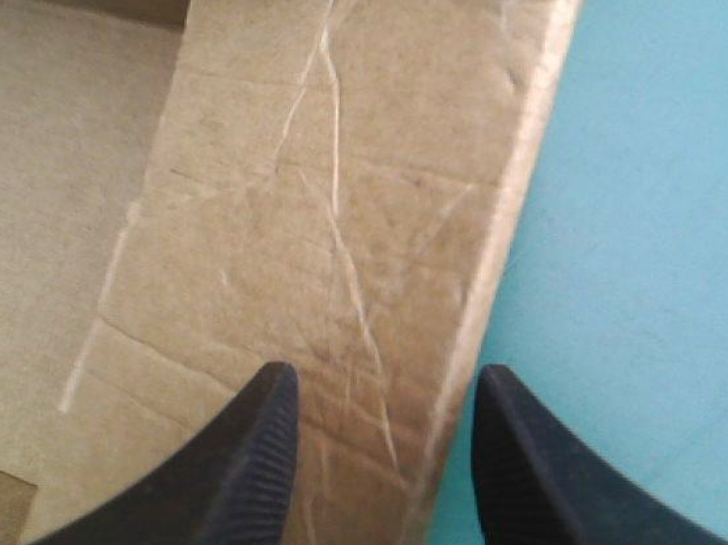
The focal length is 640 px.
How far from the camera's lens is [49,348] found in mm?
251

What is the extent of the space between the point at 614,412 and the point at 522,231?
7.0 centimetres

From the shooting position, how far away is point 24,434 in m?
0.25

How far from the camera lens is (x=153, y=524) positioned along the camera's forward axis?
71mm

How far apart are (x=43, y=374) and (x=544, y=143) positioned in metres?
0.21

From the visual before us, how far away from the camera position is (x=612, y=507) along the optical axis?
0.08 m

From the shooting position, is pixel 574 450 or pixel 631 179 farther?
pixel 631 179

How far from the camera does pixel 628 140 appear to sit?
0.24 meters

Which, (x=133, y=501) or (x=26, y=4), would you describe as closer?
(x=133, y=501)

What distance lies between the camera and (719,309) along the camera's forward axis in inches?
8.83

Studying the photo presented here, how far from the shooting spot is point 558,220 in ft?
0.78

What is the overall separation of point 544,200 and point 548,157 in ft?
0.06

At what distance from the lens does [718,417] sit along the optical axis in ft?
0.72

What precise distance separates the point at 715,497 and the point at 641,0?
18.3 cm

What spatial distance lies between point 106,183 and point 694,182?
22.3cm

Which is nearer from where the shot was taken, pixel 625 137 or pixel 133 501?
pixel 133 501

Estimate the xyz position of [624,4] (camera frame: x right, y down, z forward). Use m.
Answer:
(0.102, -0.105, 0.248)

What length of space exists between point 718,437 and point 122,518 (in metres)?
0.21

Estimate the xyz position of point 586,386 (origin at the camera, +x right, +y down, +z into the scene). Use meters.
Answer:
(0.077, 0.039, 0.226)

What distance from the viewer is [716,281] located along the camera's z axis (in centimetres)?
22.6

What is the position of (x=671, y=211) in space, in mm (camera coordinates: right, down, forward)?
(111, -22, 231)
